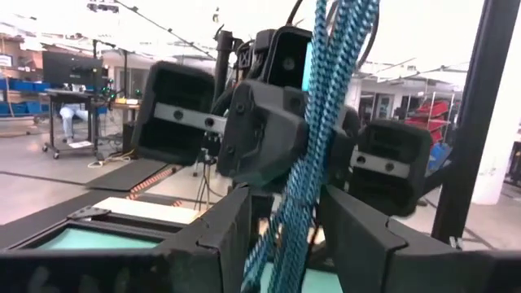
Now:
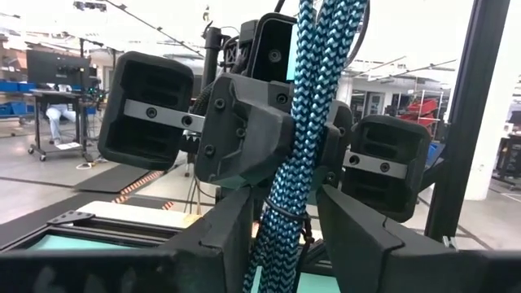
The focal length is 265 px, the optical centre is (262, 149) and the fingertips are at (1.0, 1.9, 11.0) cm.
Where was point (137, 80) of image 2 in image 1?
[166, 86]
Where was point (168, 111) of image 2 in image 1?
[193, 114]
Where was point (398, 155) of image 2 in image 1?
[402, 155]
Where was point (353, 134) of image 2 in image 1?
[360, 136]
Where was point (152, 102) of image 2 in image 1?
[179, 106]
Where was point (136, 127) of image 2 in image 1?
[164, 128]
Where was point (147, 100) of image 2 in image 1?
[175, 104]
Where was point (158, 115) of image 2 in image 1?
[184, 117]
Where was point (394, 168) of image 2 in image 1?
[398, 168]
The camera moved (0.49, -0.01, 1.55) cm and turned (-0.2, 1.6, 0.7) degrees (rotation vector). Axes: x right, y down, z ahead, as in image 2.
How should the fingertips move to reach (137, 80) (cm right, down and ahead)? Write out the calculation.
In image 1: (166, 86)
Lens distortion: small
With the camera's turn undone = (166, 86) rotated by (0.2, -1.6, -0.7) degrees = (157, 86)
Parallax in x = 157 - 137 = 20 px
Pixels from centre = 157 - 262 = -105 px
Depth = (focal length * move right - pixels from centre * move ahead) / parallax = (265 * 0.49 - (-105) * 1.55) / 20 = (129.85 - (-162.75)) / 20 = 292.6 / 20 = 14.6 cm
Right of the camera: about -7.1 cm
Down from the camera: about -3.8 cm
Offset = (right, down, depth) - fingertips = (-7.1, -3.8, 14.6) - (1.0, 1.9, 11.0) = (-8.1, -5.7, 3.6) cm
If I closed now, would that point be between the fingertips? no
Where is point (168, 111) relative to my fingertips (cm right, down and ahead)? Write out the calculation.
In image 1: (193, 114)
Lens distortion: small
With the camera's turn undone = (193, 114) rotated by (0.2, -1.6, -0.7) degrees = (185, 114)
Parallax in x = 185 - 168 = 17 px
Pixels from centre = 185 - 262 = -77 px
Depth = (focal length * move right - pixels from centre * move ahead) / parallax = (265 * 0.49 - (-77) * 1.55) / 17 = (129.85 - (-119.35)) / 17 = 249.2 / 17 = 14.7 cm
Right of the camera = (x - centre x) * depth / focal length = (168 - 262) * 14.7 / 265 = -5.2 cm
Down from the camera = (y - centre y) * depth / focal length = (111 - 149) * 14.7 / 265 = -2.1 cm
Offset = (right, down, depth) - fingertips = (-5.2, -2.1, 14.7) - (1.0, 1.9, 11.0) = (-6.2, -4.0, 3.7) cm
If I closed now, would that point be between the fingertips? no
